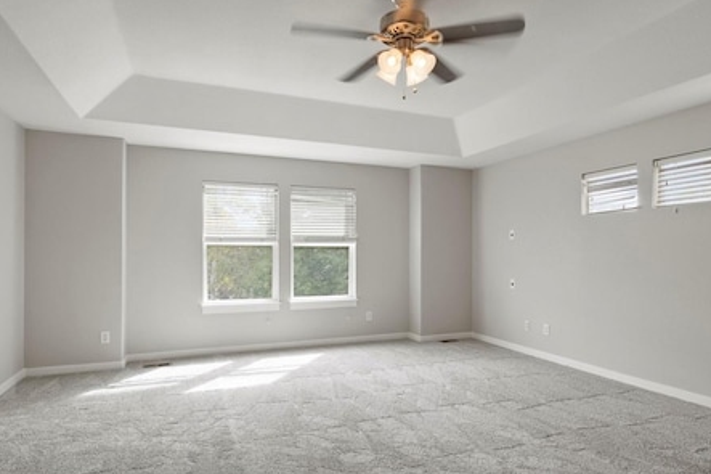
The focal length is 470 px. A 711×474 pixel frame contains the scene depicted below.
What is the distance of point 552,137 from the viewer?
491 centimetres

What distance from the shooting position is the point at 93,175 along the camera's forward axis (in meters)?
4.90

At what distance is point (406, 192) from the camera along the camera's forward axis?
6.76 m

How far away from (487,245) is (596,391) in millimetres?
2616

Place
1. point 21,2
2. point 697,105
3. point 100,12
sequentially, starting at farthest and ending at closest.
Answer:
point 697,105 → point 100,12 → point 21,2

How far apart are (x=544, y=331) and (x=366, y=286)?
2.34m

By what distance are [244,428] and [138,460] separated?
2.39 feet

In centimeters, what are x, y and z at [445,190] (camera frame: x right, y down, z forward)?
(127, -65, 659)

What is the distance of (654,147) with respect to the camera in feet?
14.1

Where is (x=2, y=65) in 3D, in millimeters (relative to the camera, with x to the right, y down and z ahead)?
(-2341, -1136, 3127)

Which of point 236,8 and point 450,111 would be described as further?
point 450,111

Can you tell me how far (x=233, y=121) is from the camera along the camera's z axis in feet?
15.5

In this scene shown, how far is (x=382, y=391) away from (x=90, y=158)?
3790 mm

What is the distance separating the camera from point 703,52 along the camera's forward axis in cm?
316

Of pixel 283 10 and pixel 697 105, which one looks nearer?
pixel 283 10

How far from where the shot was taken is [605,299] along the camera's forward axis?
4.73 meters

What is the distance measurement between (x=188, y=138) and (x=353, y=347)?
126 inches

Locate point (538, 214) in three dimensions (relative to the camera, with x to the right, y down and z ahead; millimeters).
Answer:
(2179, -263, 5571)

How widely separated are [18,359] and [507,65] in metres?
5.28

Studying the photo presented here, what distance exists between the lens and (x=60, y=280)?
4761 mm

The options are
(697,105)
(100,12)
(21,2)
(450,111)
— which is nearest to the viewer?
(21,2)

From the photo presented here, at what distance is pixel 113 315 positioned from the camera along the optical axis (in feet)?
16.2

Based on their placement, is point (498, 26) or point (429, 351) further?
point (429, 351)
